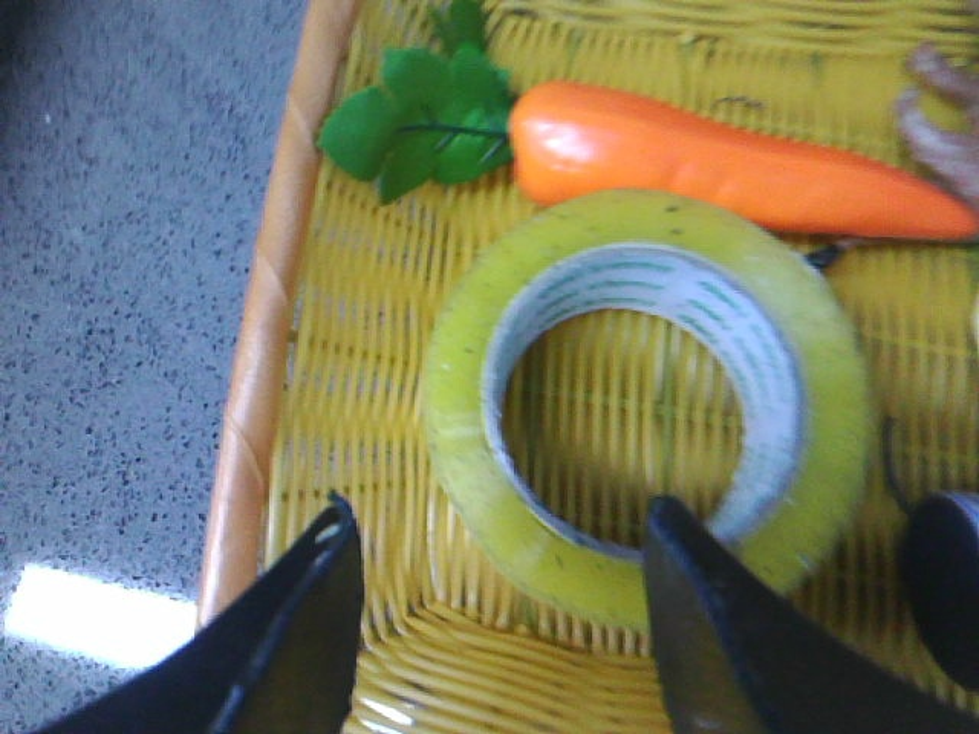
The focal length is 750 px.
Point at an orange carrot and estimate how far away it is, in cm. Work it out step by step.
Pixel: (735, 162)
Edges: (509, 137), (938, 186)
Size in the image = √((938 - 509)² + (186 - 137)²) = 432 px
True size ≈ 13.1 cm
Distance = focal length × true size / size in the image = 750 × 13.1 / 432 = 22.7 cm
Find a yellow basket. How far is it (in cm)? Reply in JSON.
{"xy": [291, 306], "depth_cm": 20.1}
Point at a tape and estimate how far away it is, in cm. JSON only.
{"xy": [643, 404], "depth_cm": 24.2}
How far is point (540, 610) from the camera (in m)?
0.220
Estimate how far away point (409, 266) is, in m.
0.243
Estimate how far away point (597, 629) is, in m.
0.220
